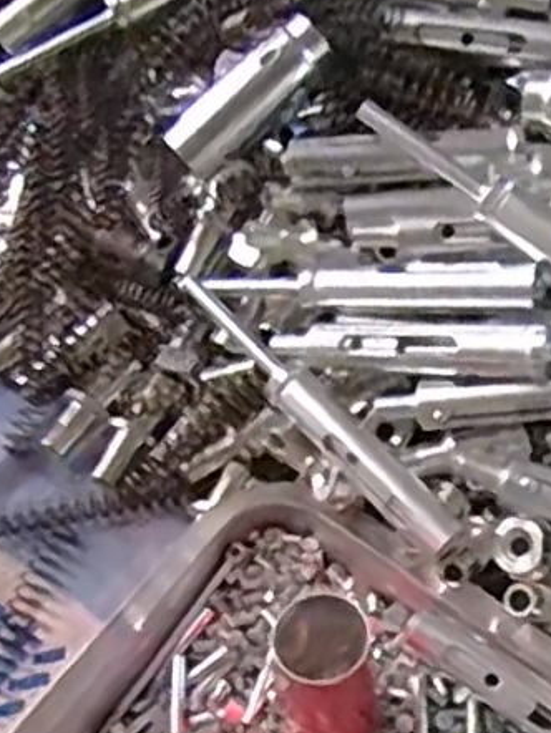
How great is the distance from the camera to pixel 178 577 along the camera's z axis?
35.4 centimetres

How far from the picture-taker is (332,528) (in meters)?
0.373

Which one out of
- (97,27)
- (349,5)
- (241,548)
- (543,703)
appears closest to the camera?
(543,703)

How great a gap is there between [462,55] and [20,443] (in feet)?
0.766

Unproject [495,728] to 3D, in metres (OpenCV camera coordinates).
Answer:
(0.076, 0.125, 0.332)

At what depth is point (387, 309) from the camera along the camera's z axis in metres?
0.369

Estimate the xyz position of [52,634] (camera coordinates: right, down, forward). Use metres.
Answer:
(-0.083, 0.100, 0.374)

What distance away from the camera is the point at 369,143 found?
0.381 meters

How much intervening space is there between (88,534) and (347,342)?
12.8 cm

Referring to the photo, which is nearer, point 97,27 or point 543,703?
point 543,703

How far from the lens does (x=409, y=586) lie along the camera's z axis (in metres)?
0.360

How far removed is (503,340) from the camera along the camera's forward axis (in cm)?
33.4

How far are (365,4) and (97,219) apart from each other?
140 mm

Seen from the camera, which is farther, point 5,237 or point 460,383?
point 5,237

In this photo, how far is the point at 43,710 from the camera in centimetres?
32.0

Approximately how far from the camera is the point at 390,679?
34.3 centimetres

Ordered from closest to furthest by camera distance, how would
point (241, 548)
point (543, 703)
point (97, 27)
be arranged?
point (543, 703), point (241, 548), point (97, 27)

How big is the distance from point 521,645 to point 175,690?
12.1cm

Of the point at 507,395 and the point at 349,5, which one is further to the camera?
the point at 349,5

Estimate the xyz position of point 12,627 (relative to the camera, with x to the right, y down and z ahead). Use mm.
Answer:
(-97, 97, 370)

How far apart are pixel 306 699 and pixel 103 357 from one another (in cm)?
16.6

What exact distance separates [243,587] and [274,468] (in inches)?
2.22

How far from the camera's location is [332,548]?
37.2 centimetres
